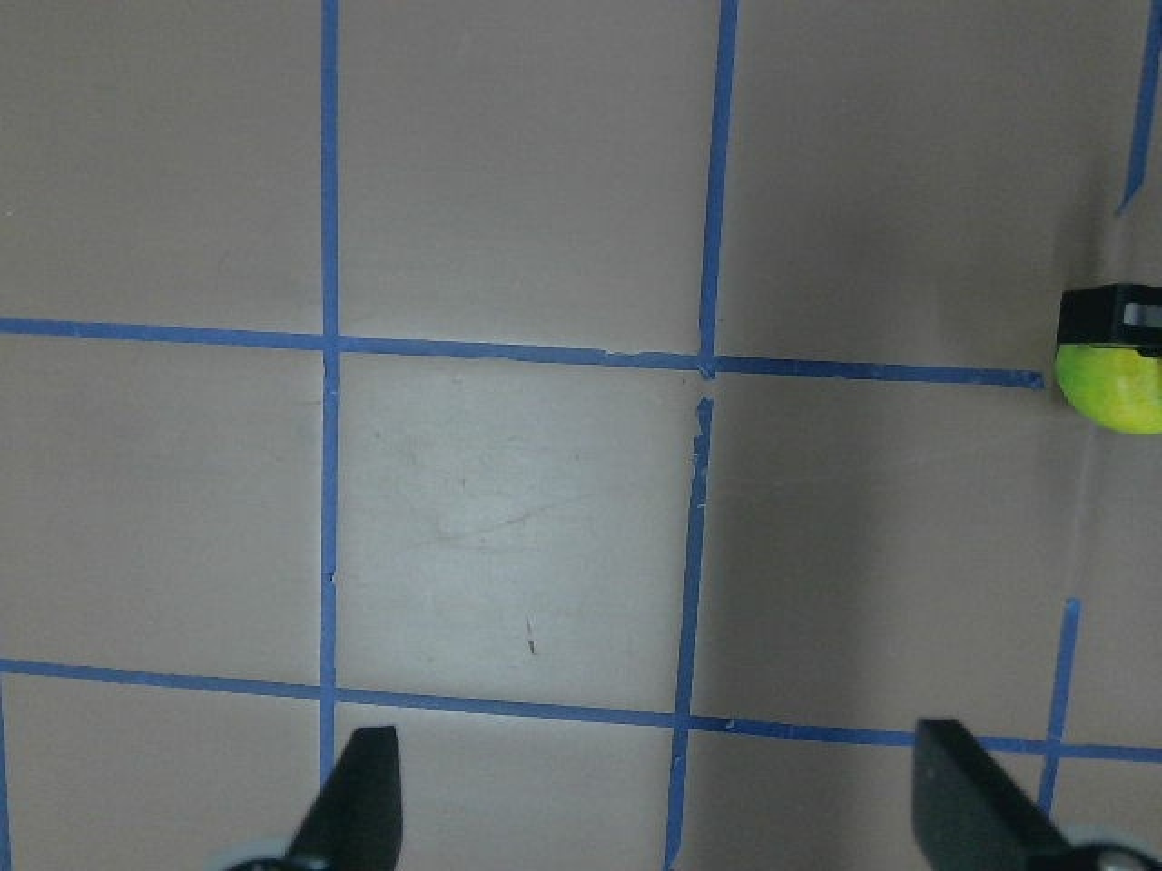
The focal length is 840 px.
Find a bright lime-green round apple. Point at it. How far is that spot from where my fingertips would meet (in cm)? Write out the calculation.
Where the fingertips would meet: pixel (651, 740), depth ~ 16.0 cm
Bright lime-green round apple: pixel (1112, 385), depth ~ 46.0 cm
Ahead = object depth - fingertip depth = 46.0 - 16.0 = 30.0 cm
Right of the fingertips ~ 27.6 cm
Down from the fingertips ~ -8.7 cm
Straight-line distance = sqrt(ahead**2 + right**2 + down**2) = sqrt(30.0**2 + 27.6**2 + (-8.7)**2) = 41.7 cm
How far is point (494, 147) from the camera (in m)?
0.510
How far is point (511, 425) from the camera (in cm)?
53.4
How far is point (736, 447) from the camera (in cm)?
52.7
